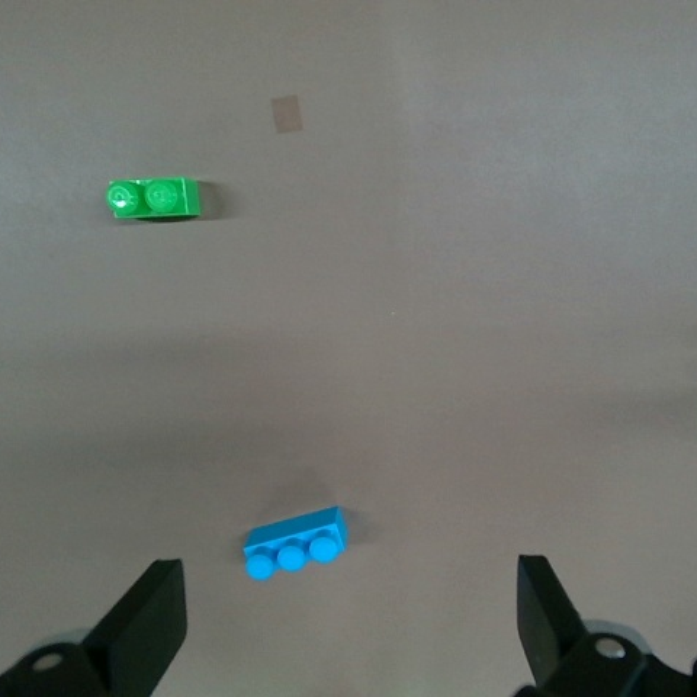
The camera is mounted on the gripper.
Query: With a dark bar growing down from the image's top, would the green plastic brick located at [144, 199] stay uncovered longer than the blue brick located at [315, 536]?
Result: no
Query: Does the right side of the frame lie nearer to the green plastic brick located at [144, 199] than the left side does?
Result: no
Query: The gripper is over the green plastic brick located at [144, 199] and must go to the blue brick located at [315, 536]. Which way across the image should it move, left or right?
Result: right
